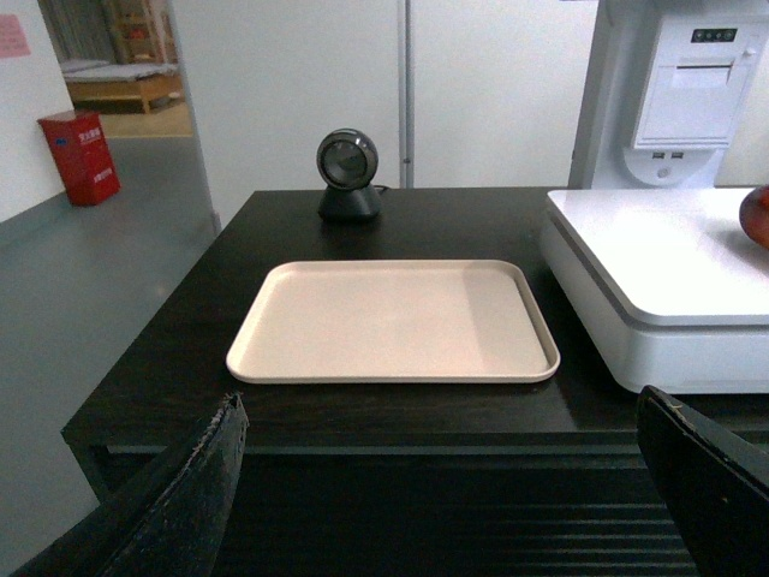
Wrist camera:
is the gripper right of the beige tray located at (356,321)
a. Yes
b. No
Answer:
a
fingertips to the beige tray located at (356,321), forward component along the tool axis only?
a. 74 millimetres
b. 34 millimetres
c. 161 millimetres
d. 350 millimetres
Answer:
d
